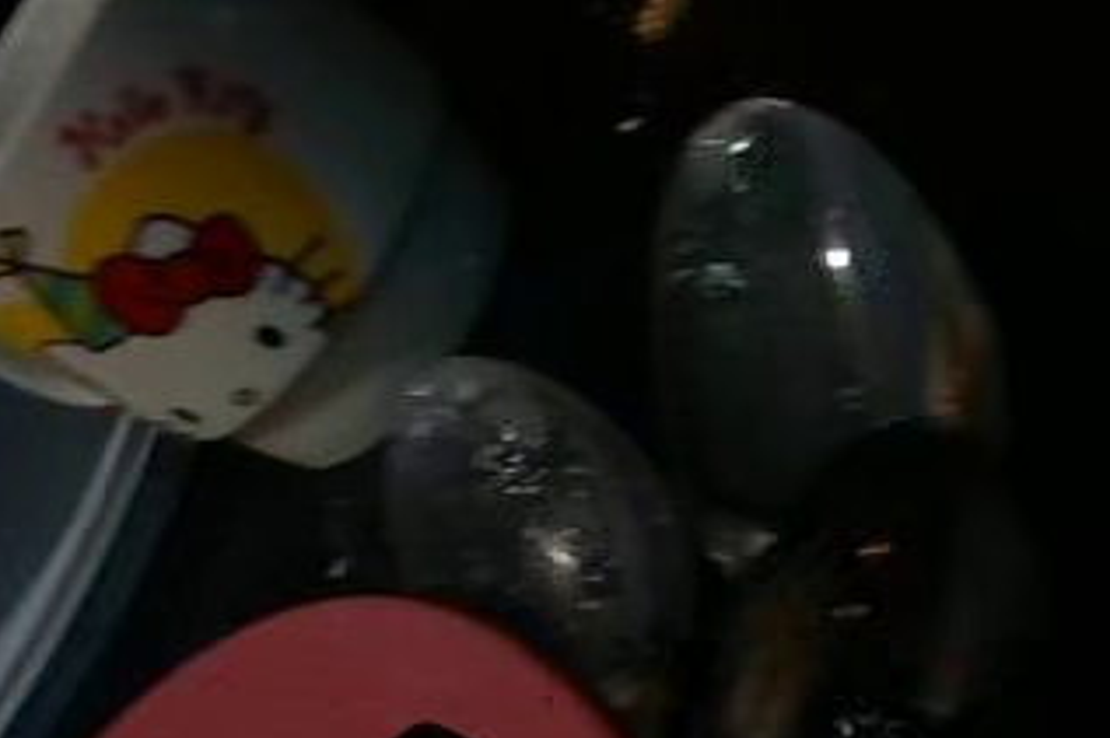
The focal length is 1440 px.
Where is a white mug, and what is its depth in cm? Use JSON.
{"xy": [190, 162], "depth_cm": 20.9}
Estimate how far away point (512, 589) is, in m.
0.185
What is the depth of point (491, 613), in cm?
18.3
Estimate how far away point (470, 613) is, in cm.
18.3
